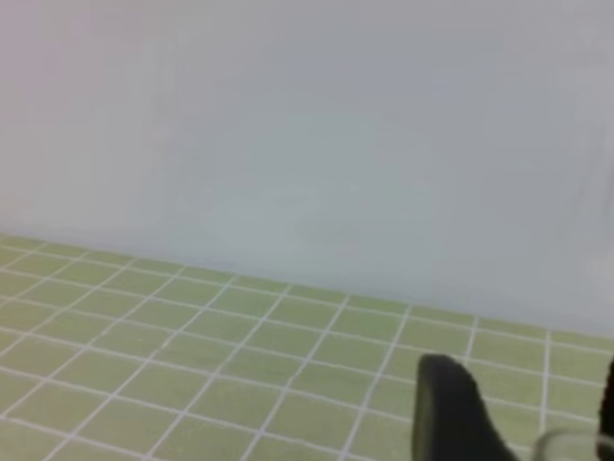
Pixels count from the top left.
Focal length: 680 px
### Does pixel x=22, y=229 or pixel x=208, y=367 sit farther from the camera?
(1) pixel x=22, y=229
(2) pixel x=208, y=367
1

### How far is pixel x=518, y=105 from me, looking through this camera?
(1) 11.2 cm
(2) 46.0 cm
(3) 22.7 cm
2

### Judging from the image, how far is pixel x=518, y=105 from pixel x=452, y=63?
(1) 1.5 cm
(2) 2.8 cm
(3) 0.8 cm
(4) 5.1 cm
4

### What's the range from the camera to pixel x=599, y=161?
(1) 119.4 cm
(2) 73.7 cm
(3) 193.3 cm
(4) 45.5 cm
4

